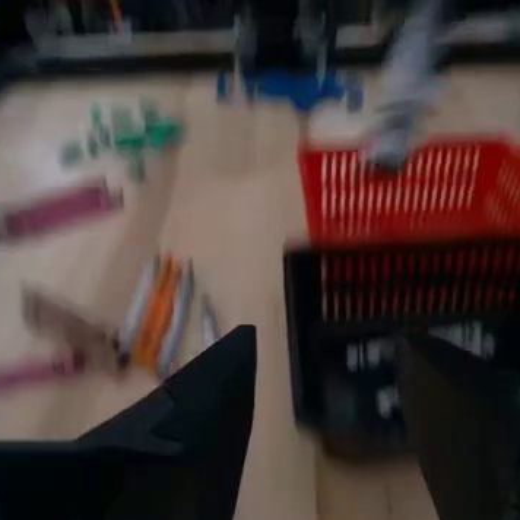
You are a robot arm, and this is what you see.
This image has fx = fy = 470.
What forward advance puts the fingertips level with the black basket @ 507,294?
6.3 inches

Looking down from my wrist, is the black basket @ 507,294 off to my left? Write 1 for yes and 0 for no.
0

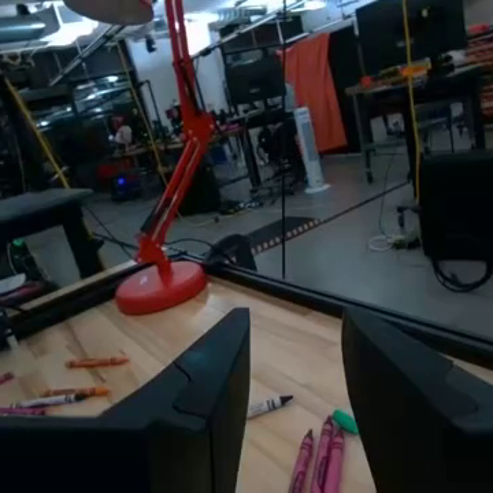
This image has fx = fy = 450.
What forward advance puts the fingertips level with the pink crayon @ 306,452?
6.3 inches

Looking down from my wrist, is the pink crayon @ 306,452 off to my left? Write 1 for yes and 0 for no.
0

